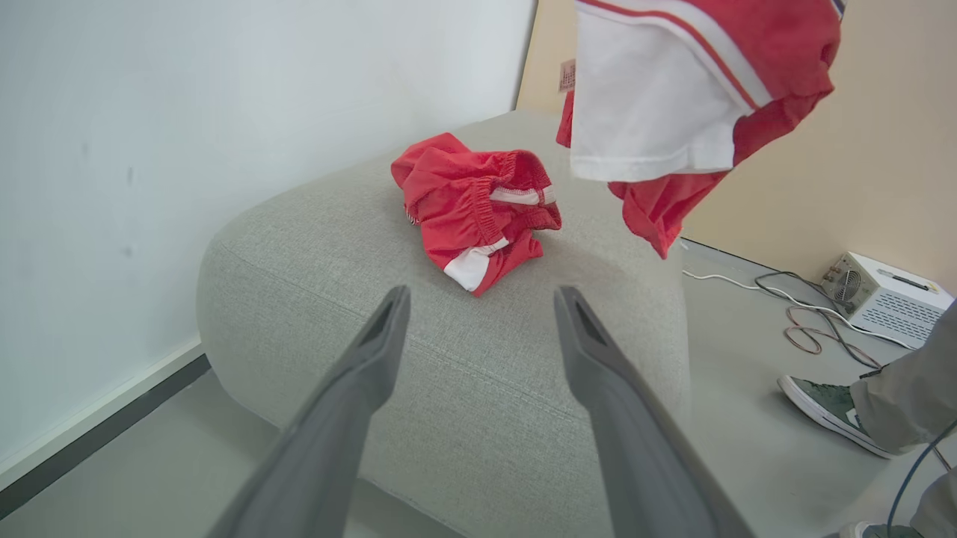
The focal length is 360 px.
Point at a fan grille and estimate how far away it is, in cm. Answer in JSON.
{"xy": [848, 286], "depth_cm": 111.0}
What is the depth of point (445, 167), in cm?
34.9
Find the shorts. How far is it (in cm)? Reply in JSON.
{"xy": [471, 202], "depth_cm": 33.7}
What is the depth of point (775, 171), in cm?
115.7
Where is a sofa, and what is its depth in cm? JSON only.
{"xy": [336, 246], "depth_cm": 37.0}
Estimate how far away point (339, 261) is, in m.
0.359
